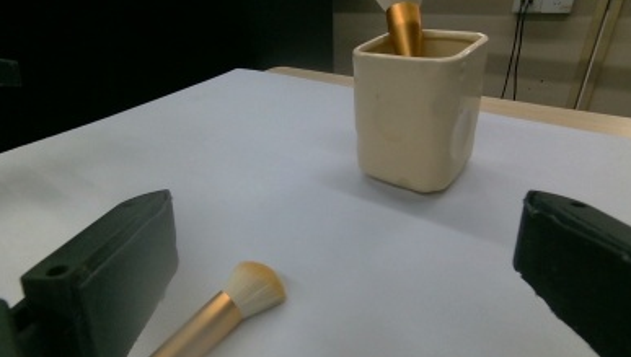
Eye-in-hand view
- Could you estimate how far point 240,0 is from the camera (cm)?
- approximately 114.7 centimetres
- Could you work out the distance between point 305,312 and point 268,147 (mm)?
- approximately 215 millimetres
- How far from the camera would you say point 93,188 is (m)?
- approximately 0.349 metres
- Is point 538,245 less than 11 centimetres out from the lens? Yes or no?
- yes
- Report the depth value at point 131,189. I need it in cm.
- approximately 34.0 centimetres
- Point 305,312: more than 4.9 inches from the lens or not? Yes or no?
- yes
